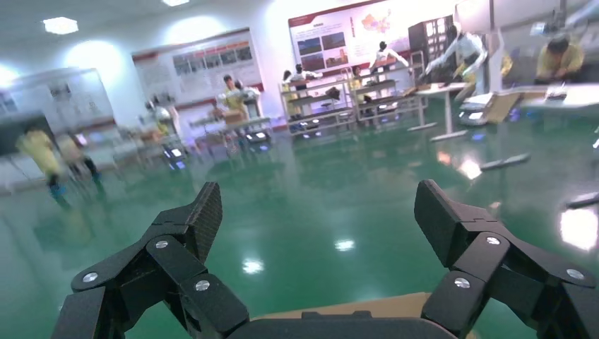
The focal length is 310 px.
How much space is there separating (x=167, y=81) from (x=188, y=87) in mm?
355

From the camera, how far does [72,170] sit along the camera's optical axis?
4.666 meters

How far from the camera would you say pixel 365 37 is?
5.299 meters

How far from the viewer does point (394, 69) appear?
5.128m

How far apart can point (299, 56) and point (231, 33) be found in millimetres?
1221

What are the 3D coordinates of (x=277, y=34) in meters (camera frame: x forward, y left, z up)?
(5.386, 0.426, 2.421)

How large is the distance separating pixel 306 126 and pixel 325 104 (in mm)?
501

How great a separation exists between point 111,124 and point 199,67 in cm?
176.2

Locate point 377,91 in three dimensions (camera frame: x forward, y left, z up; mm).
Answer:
(5181, -1279, 1373)

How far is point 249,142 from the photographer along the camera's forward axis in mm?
5092

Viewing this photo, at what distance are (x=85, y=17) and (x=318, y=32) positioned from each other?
12.178ft

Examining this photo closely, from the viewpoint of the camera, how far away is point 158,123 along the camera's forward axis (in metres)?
5.190

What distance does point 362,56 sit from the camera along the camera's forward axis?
5.361m

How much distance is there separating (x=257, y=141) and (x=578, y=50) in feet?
13.429

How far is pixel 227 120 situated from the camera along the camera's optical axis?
5.016 metres

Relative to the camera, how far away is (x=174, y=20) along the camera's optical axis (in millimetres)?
5075

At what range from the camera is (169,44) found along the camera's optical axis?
5.141 m

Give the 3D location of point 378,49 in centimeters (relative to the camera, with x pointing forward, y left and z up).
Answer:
(534.8, -133.6, 215.9)
